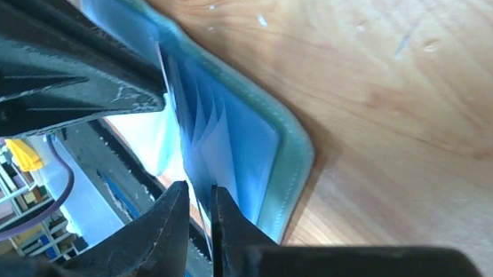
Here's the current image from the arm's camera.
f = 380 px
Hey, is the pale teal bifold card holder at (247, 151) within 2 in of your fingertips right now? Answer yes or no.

Yes

